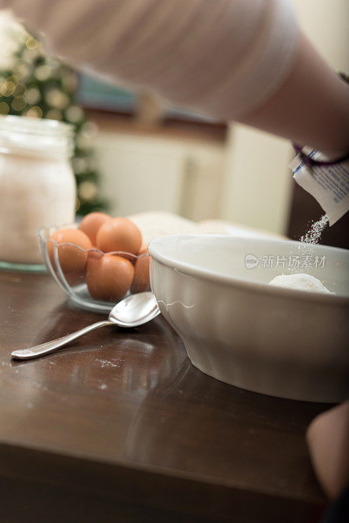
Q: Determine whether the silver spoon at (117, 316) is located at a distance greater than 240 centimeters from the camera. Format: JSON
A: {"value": false}
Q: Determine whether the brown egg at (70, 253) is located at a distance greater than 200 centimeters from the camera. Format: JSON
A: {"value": false}
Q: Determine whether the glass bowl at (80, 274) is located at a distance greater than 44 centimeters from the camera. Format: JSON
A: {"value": true}
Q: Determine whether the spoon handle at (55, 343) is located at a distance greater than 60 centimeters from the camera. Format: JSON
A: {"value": true}
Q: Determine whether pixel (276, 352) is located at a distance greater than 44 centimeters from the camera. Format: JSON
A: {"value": true}
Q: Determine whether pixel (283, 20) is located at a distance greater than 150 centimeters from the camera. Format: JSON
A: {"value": false}
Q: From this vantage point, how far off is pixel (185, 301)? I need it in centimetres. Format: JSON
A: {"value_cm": 87.0}
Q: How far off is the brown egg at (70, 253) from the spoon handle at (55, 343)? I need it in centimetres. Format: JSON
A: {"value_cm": 17.2}
